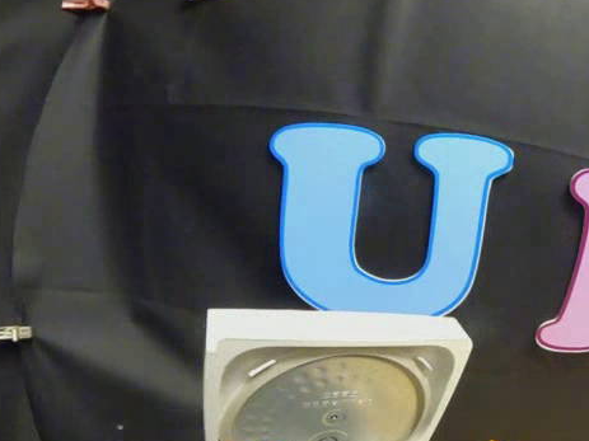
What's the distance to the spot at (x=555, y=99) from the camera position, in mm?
Approximately 465 mm.
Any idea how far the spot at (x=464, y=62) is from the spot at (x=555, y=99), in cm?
Approximately 14.3 cm.
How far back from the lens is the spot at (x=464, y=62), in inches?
Approximately 20.1 in.
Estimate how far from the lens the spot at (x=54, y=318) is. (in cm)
Approximately 66.1 cm.
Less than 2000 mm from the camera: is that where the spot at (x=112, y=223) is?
Yes.
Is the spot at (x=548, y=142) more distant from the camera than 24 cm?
Yes.
